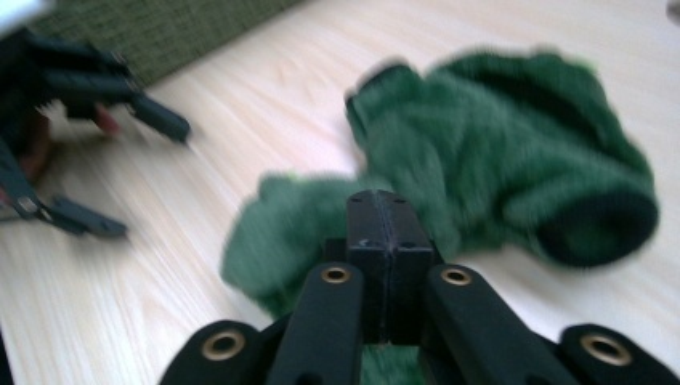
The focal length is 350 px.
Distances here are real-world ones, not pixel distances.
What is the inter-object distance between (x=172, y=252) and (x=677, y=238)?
10.97 inches

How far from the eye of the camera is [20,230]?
23.6cm

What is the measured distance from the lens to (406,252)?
0.075 metres

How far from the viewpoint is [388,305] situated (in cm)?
7.9

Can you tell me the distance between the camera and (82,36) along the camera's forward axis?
0.255 m

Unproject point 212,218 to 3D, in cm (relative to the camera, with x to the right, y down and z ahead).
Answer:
(-8.1, 1.7, 22.2)

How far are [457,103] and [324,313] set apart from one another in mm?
171

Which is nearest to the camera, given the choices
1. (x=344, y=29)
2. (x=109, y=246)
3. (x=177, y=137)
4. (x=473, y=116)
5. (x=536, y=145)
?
(x=536, y=145)

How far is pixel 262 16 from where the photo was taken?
34.0cm

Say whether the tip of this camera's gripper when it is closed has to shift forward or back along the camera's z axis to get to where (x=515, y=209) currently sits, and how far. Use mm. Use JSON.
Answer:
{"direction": "forward", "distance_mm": 46}

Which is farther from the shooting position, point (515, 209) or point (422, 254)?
point (515, 209)

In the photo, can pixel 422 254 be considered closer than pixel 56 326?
Yes

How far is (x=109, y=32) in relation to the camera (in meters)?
0.265

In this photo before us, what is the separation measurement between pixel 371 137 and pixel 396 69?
0.178 ft

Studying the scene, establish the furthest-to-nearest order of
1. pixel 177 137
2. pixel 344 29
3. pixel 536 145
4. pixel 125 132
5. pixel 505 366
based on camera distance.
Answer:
pixel 344 29 > pixel 125 132 > pixel 177 137 > pixel 536 145 > pixel 505 366

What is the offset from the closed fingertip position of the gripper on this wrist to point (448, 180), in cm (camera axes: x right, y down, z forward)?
(4.4, -1.2, 5.7)

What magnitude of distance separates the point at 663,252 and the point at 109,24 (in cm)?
38.3

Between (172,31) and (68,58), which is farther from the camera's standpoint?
(172,31)

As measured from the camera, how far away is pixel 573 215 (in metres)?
0.142

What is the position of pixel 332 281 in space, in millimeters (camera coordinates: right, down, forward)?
(-1, 18, 70)

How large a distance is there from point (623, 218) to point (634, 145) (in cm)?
7.2

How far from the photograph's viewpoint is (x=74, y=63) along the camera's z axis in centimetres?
22.5

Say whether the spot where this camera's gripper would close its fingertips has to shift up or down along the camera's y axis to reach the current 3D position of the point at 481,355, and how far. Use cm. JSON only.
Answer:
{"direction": "down", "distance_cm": 1.7}

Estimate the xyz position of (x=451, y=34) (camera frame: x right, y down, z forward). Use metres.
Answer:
(0.098, -0.138, 0.304)

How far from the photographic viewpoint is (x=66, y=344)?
0.187 m

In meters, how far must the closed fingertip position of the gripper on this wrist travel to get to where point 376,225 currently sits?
0.026
